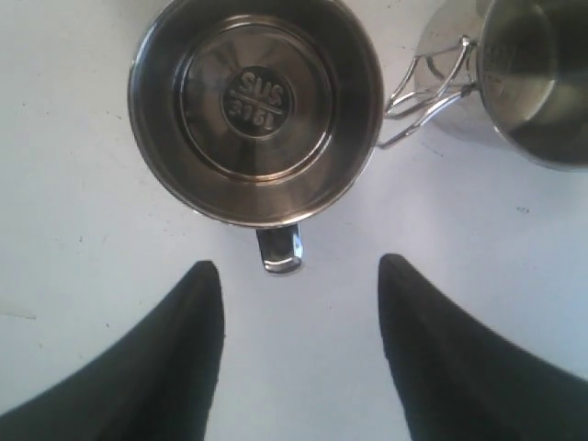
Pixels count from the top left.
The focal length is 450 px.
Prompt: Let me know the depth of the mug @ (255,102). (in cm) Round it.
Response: The camera is 22 cm from the mug @ (255,102).

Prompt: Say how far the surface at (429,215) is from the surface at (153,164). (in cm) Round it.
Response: Looks like 16 cm.

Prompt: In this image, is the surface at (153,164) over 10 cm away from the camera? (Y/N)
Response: Y.

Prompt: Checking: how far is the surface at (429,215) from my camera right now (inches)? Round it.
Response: It's 10 in away.

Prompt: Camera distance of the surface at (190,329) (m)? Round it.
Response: The depth is 0.09 m.

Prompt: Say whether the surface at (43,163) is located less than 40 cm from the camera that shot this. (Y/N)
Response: Y.

